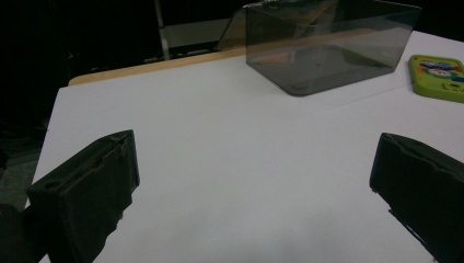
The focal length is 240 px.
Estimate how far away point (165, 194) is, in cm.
21.2
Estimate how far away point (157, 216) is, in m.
0.20
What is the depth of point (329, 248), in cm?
17.1
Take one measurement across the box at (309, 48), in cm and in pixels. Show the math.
Real size: about 25.6 cm
Edges: (246, 48), (404, 48)
Size in the image = 404 - 246 = 158 px
